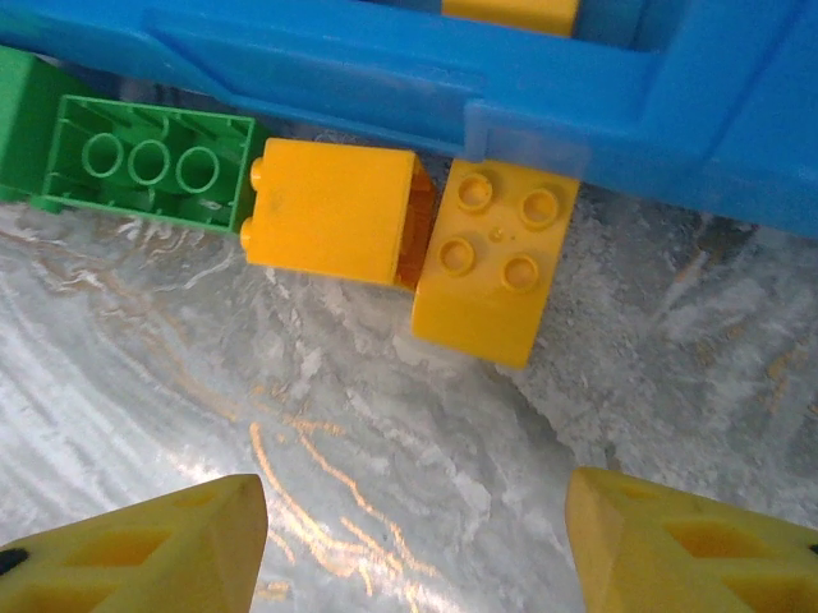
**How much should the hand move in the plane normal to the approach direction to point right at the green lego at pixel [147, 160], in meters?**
0.078 meters left, 0.049 meters up

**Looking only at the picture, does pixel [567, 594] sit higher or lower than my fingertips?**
Lower

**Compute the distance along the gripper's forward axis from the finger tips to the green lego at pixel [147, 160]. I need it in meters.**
Approximately 0.081 meters

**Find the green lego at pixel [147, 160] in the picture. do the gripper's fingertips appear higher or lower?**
Lower

